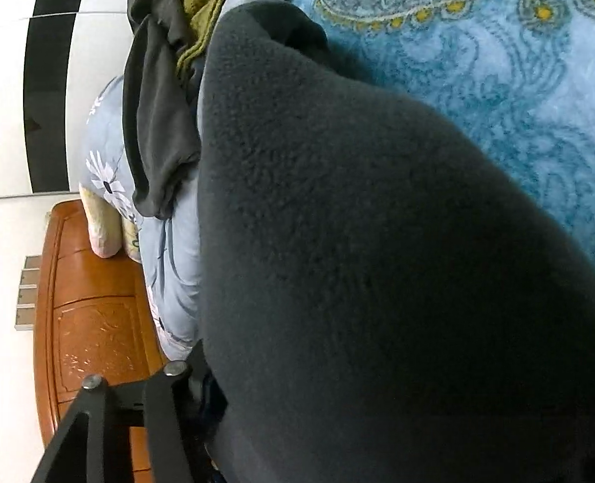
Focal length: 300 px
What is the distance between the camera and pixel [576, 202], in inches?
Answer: Approximately 2.3 in.
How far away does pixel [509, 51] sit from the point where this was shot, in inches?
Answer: Approximately 2.6 in.
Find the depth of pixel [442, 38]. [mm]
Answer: Approximately 89 mm.
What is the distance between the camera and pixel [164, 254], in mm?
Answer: Approximately 499 mm.
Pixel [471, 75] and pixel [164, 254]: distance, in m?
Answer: Approximately 0.520 m.
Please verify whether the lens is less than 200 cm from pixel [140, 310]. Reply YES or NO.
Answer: YES.
